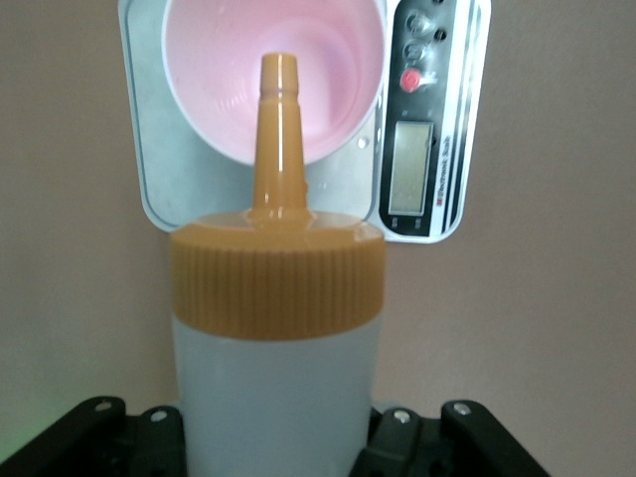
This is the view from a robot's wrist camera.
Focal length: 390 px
(1) How far from point (503, 147) is point (607, 217)?
(1) 8.3 cm (2) 5.2 cm
Solution: 1
(2) Distance, point (505, 253) to point (433, 100)?
(1) 20.8 cm (2) 11.6 cm
Solution: 2
(3) ok so point (607, 217) and point (326, 266), which one is further away from the camera in this shot
(1) point (607, 217) (2) point (326, 266)
Solution: 1
(4) is point (503, 147) closer than 10 cm to the camera
(1) Yes (2) No
Solution: 2
(5) Give the 3D distance separating point (454, 238) and point (580, 280).
(1) 9.2 cm (2) 3.4 cm (3) 5.6 cm
Solution: 1
(6) How far is point (433, 100) from where the picture was taken?
(1) 105.4 cm (2) 48.0 cm (3) 21.9 cm
Solution: 3
(7) Please tell me the depth of point (454, 238) as seen from the camera.
(1) 26.1 cm (2) 12.7 cm (3) 6.2 cm
Solution: 1
(8) Estimate the camera's range to point (580, 280).
(1) 26.1 cm (2) 14.3 cm
Solution: 1
